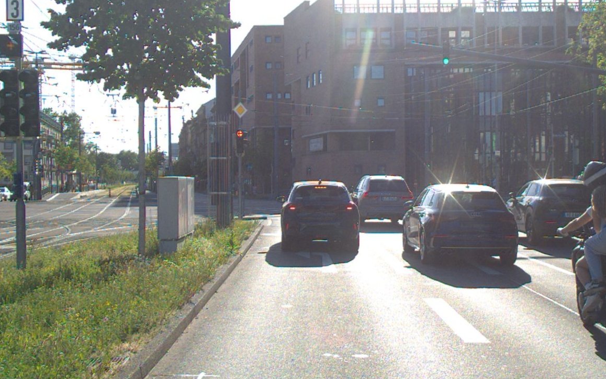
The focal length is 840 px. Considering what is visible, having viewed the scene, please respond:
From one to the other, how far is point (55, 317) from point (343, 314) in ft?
10.1

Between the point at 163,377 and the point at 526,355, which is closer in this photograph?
the point at 163,377

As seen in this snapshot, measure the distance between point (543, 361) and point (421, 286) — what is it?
488cm

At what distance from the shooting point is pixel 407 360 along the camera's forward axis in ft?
23.6

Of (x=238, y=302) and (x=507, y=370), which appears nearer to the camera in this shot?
(x=507, y=370)

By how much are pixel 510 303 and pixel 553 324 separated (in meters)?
1.51

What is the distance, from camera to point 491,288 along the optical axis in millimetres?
12110

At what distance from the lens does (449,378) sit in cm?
656

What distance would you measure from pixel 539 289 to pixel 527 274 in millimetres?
1991

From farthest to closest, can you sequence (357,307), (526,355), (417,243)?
1. (417,243)
2. (357,307)
3. (526,355)

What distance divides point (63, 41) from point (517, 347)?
8459 millimetres

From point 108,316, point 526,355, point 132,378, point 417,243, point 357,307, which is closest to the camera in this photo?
point 132,378

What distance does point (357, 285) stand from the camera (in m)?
12.2

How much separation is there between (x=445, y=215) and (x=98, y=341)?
8828mm

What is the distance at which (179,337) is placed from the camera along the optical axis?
8.08 m

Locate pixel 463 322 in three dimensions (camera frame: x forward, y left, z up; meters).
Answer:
(9.05, -1.74, -1.37)

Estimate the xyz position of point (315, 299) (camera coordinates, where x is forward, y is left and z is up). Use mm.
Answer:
(10817, -162, -1343)

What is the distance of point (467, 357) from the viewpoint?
729 centimetres

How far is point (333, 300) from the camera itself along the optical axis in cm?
1083

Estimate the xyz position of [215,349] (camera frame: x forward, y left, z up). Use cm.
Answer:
(774, 79, -138)

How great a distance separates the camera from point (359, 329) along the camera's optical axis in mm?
8664

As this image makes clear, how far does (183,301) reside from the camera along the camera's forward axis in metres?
9.76

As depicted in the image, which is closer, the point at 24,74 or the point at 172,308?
the point at 172,308
